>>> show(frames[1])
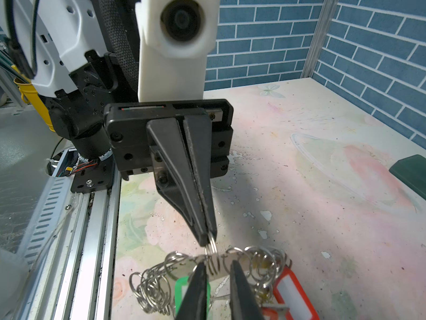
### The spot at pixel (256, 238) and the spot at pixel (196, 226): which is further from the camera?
The farther one is the spot at pixel (256, 238).

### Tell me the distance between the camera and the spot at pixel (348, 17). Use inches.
23.7 inches or so.

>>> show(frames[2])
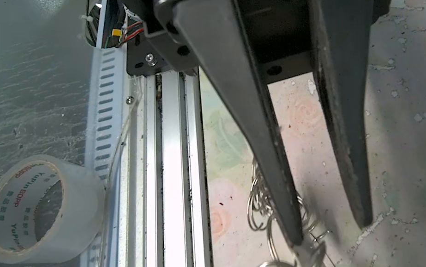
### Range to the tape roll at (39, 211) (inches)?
15.2 inches.

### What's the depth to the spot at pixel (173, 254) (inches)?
The depth is 12.3 inches.

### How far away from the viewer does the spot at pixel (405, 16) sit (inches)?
That's 11.5 inches.

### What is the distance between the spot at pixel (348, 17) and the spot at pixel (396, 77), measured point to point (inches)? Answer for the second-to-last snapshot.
Looks like 10.1 inches.

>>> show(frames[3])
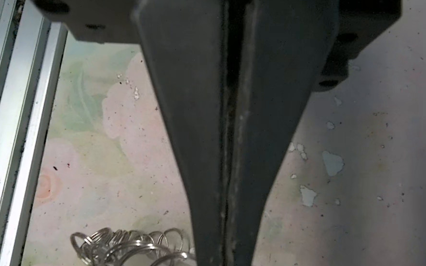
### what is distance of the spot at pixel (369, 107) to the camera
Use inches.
About 11.6 inches from the camera.

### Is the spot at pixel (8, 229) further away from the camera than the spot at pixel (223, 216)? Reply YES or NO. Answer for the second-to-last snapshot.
YES

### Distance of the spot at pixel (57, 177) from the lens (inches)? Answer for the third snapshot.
About 10.8 inches from the camera.

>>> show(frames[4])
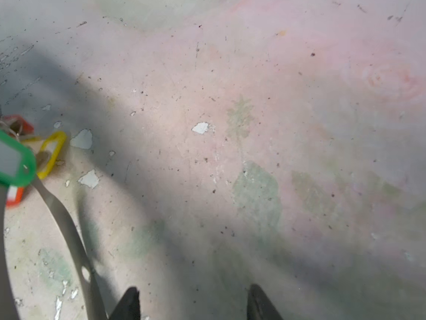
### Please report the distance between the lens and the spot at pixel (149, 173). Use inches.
Maybe 7.3 inches.

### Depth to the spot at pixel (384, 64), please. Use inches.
The camera is 8.0 inches from the spot at pixel (384, 64).

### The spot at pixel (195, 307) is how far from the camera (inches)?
6.1 inches from the camera.

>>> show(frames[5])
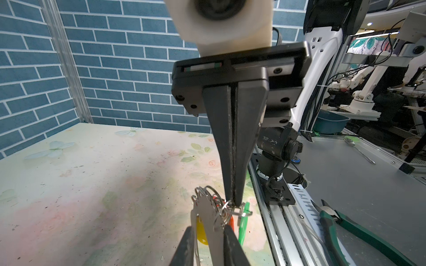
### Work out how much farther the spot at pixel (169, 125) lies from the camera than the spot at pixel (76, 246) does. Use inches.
The spot at pixel (169, 125) sits 18.5 inches further back.

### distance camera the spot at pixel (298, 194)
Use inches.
Approximately 15.0 inches.

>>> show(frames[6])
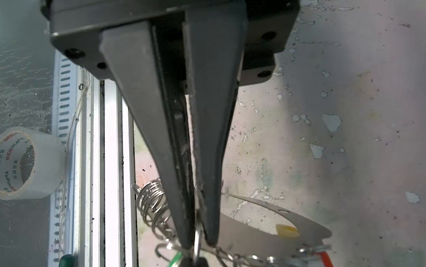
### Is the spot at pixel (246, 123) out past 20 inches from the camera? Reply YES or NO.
NO

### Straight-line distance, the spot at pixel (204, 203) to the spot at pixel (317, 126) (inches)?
approx 9.2 inches

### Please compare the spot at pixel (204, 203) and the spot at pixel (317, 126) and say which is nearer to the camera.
The spot at pixel (204, 203) is nearer the lens.

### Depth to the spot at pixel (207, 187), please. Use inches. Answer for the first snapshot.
It's roughly 4.2 inches from the lens.

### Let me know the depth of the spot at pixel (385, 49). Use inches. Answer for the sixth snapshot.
11.2 inches.

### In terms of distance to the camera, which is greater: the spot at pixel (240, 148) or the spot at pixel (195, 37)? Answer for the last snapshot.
I think the spot at pixel (240, 148).

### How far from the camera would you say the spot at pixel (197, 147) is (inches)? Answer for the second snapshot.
That's 13.4 inches.

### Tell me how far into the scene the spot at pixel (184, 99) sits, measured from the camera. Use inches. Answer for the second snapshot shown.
Around 14.8 inches.

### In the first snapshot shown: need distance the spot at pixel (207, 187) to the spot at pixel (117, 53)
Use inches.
Roughly 5.2 inches.

